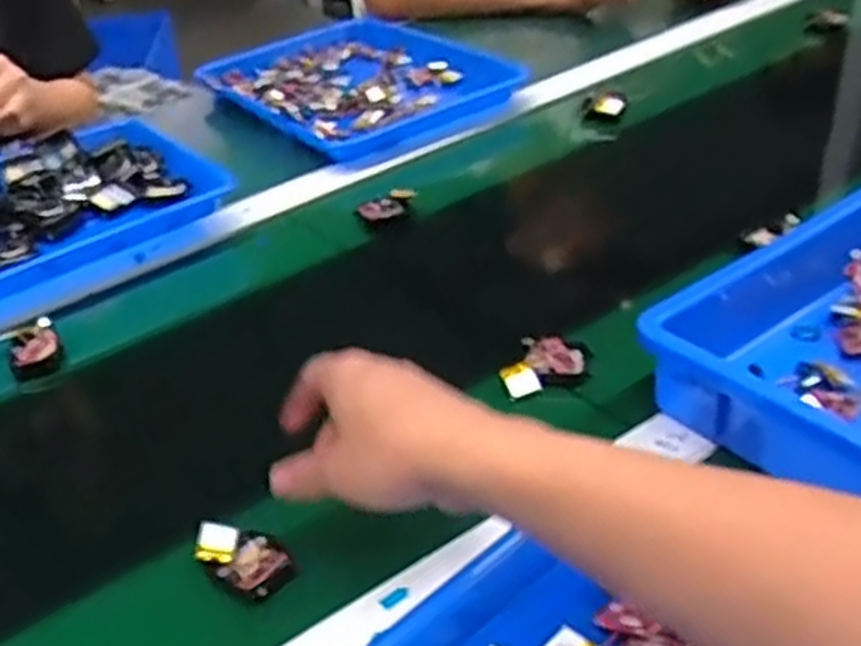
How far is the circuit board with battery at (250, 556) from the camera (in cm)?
51.4
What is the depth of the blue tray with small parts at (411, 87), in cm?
102.8
